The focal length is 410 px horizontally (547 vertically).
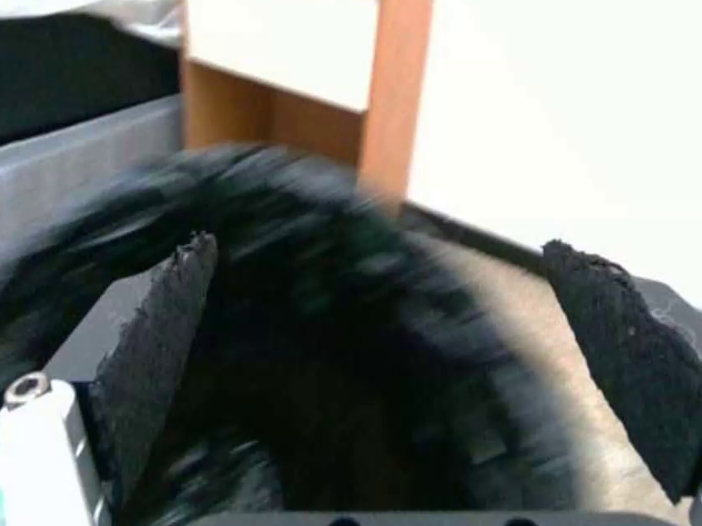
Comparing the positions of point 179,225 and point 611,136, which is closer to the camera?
point 179,225

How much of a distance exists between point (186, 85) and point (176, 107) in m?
0.10

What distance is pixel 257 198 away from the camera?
0.21 m

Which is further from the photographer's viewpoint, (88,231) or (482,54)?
(482,54)

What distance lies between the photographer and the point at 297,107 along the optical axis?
1001mm

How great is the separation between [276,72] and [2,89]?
0.39m

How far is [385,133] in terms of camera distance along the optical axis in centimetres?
72.5

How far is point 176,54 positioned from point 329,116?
0.35 meters

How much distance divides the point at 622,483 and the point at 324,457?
0.52 metres

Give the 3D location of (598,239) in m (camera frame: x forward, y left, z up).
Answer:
(0.859, -0.531, 0.039)

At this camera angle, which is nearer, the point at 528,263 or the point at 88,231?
the point at 88,231

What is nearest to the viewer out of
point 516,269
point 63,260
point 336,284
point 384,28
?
point 63,260

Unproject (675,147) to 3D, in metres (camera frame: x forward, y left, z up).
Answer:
(0.761, -0.618, 0.166)

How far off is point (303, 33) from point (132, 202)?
20.44 inches

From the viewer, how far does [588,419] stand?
25.38 inches

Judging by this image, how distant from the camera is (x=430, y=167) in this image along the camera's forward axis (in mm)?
959

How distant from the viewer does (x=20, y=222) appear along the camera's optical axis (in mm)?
590

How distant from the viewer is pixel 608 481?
1.860ft

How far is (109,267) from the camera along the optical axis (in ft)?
0.61

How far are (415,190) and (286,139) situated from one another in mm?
349

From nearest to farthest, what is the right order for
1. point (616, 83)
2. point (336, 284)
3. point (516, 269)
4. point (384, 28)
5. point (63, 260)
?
point (63, 260)
point (336, 284)
point (384, 28)
point (616, 83)
point (516, 269)

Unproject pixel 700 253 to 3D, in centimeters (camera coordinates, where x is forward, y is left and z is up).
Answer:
(79.5, -69.4, 1.5)

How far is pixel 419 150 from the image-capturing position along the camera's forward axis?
95.6cm
